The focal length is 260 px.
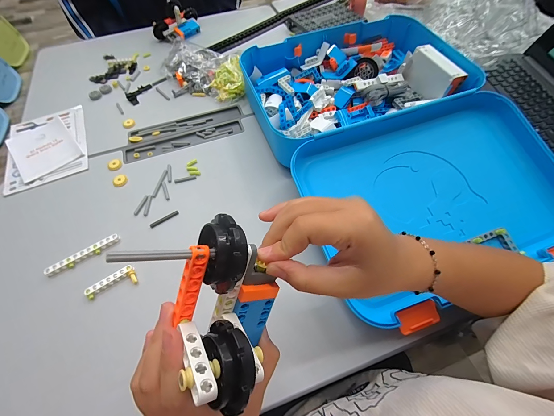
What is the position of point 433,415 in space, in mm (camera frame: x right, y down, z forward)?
(125, 165, 210)

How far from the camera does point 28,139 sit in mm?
531

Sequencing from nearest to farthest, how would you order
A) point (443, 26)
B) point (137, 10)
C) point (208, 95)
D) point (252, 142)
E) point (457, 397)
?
point (457, 397) < point (252, 142) < point (208, 95) < point (443, 26) < point (137, 10)

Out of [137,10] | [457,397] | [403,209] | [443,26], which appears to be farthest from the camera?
[137,10]

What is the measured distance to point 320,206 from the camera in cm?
19.0

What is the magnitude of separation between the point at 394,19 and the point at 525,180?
0.418 meters

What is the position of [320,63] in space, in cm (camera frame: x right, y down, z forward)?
(9.2, -31.0, 56.7)

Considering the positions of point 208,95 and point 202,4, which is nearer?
point 208,95

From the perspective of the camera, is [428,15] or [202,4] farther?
[202,4]

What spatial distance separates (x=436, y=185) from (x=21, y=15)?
285.6 cm

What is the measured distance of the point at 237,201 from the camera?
18.42 inches

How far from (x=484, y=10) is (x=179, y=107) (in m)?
0.756

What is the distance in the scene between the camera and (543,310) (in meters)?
0.239

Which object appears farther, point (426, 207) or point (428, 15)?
point (428, 15)

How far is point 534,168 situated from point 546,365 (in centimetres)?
35.9

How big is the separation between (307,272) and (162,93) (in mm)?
600

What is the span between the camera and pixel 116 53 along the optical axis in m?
0.696

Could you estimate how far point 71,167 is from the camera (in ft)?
1.629

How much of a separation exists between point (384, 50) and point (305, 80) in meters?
0.220

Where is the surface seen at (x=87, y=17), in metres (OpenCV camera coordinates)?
(-0.584, -0.586, 0.814)

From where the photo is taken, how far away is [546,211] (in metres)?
0.424

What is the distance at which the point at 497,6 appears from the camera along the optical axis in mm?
627

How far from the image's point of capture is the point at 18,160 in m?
0.503
